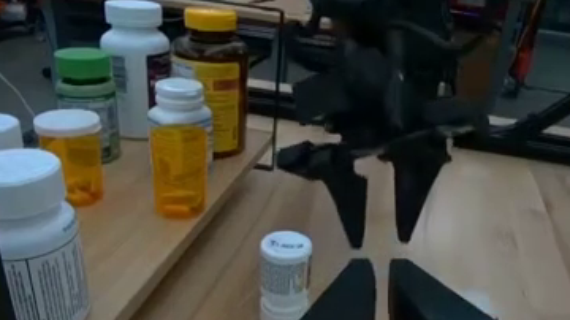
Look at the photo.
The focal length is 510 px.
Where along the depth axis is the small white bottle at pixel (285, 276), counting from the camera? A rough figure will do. 34 centimeters
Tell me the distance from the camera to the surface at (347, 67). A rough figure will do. 35 centimeters
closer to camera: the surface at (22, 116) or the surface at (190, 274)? the surface at (190, 274)
